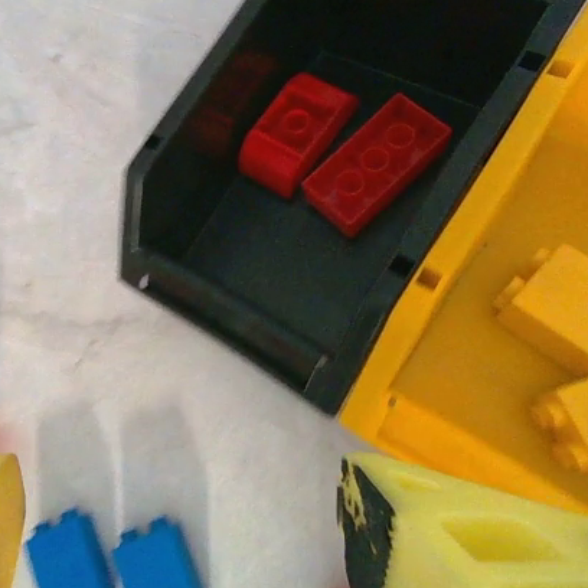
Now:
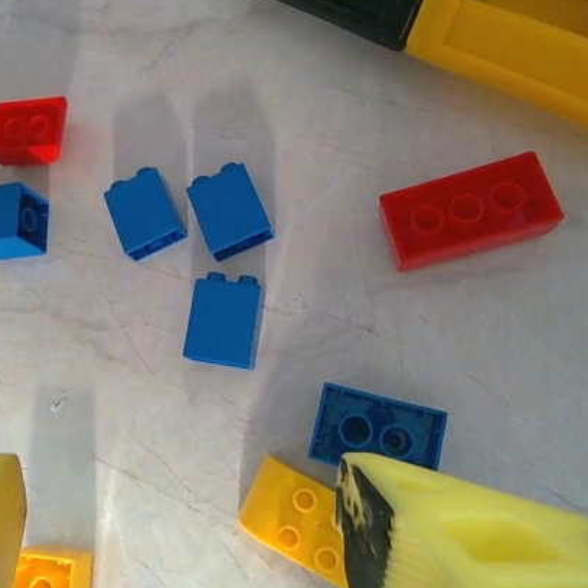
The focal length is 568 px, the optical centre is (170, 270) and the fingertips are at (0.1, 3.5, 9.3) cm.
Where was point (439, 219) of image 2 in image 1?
out of view
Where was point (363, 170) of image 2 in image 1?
[304, 532]
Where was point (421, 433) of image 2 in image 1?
out of view
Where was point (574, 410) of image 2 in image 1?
out of view
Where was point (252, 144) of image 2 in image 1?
[184, 483]
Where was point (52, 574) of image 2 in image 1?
out of view
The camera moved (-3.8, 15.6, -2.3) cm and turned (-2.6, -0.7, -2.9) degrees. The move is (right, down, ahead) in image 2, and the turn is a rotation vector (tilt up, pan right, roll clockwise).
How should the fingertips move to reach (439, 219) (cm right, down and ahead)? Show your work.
In image 1: out of view, so can't triangulate
Estimated depth ≈ 24.1 cm
Right of the camera = (x − centre x) × depth ÷ focal length = (439 − 170) × 24.1 ÷ 568 = 11.4 cm
Down from the camera = (y − centre y) × depth ÷ focal length = (219 − 270) × 24.1 ÷ 568 = -2.2 cm
From the fingertips = (right, down, depth) − fingertips = (11.4, -2.2, 24.1) − (0.1, 3.5, 9.3) = (11.3, -5.7, 14.8) cm
Between the fingers? no
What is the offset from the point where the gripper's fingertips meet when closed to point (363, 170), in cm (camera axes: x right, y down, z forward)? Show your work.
In image 1: (304, 532)
Lens distortion: small
Corrected for the turn = (304, 532) rotated by (2.6, 0.7, 2.9) degrees = (296, 508)
Parallax in y = 508 − 170 = 338 px
Pixels from centre = 508 − 270 = 238 px
Depth = (focal length × move down − pixels from centre × move ahead) ÷ parallax = (568 × 15.6 − 238 × (-2.3)) ÷ 338 = (8860.8 − (-547.4)) ÷ 338 = 9408.2 ÷ 338 = 27.8 cm
Right of the camera = (x − centre x) × depth ÷ focal length = (363 − 170) × 27.8 ÷ 568 = 9.4 cm
Down from the camera = (y − centre y) × depth ÷ focal length = (170 − 270) × 27.8 ÷ 568 = -4.9 cm
From the fingertips = (right, down, depth) − fingertips = (9.4, -4.9, 27.8) − (0.1, 3.5, 9.3) = (9.3, -8.4, 18.5) cm
Between the fingers? no
